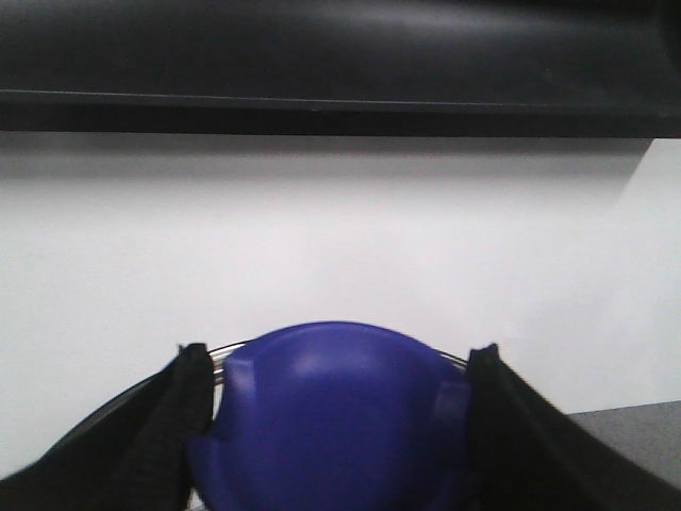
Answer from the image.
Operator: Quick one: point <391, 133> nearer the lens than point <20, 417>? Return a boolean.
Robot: True
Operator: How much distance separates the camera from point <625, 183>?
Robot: Approx. 0.459 m
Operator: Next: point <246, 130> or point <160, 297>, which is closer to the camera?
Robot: Point <246, 130>
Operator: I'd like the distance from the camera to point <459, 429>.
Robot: Approx. 0.105 m
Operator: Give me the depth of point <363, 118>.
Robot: Approx. 0.321 m
